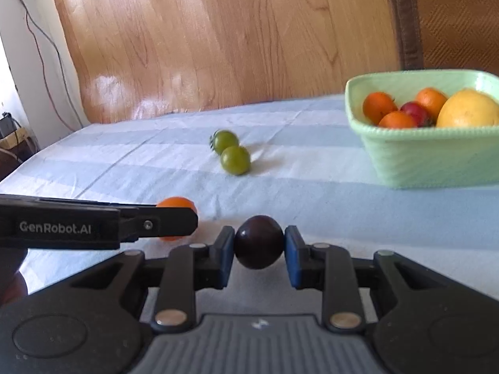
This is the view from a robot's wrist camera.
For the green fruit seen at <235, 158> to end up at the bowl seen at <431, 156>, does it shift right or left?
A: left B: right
B

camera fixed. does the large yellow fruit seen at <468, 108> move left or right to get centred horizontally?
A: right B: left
B

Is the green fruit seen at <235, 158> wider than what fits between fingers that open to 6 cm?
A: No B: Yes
A

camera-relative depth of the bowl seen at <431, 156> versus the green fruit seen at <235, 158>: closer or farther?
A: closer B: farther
A

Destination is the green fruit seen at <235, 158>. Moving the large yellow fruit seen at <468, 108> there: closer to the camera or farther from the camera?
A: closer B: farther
B

